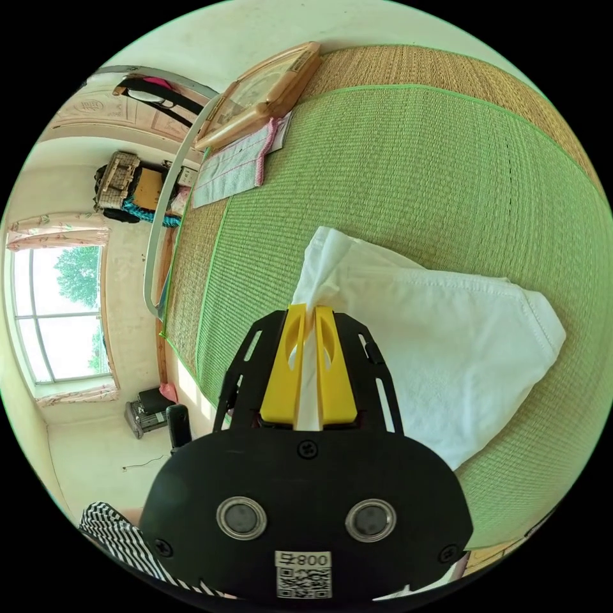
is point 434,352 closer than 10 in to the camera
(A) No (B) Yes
(B)
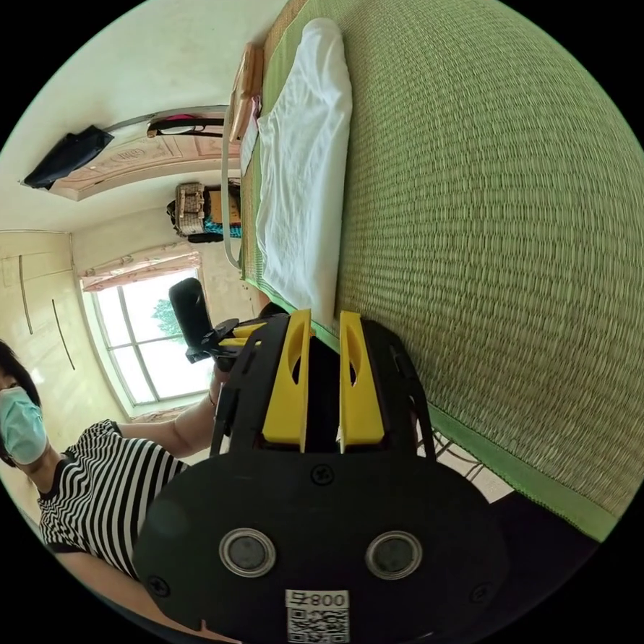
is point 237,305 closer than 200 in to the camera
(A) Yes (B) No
(A)
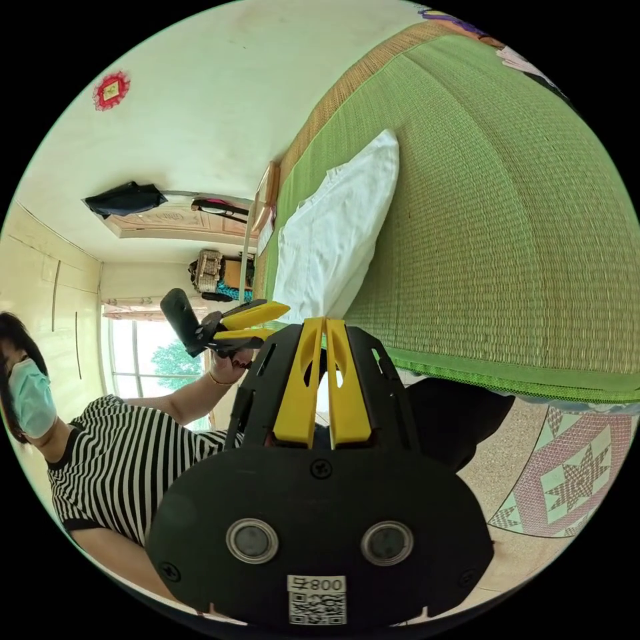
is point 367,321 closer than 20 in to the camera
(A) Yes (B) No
(A)
